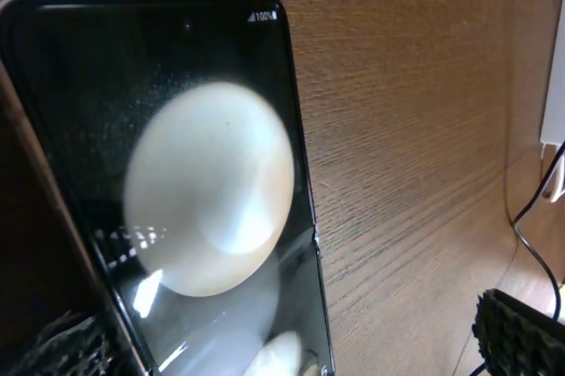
For a straight-on approach to the phone @ x=189, y=182, what lateral and vertical repositioning does the gripper need first (metres)? Roughly is fine. Answer: 0.03 metres left, 0.03 metres up
From the tips of the fingers, how far forward along the approach axis is the phone @ x=189, y=182 (metres)? Roughly is fine. Answer: about 0.01 metres
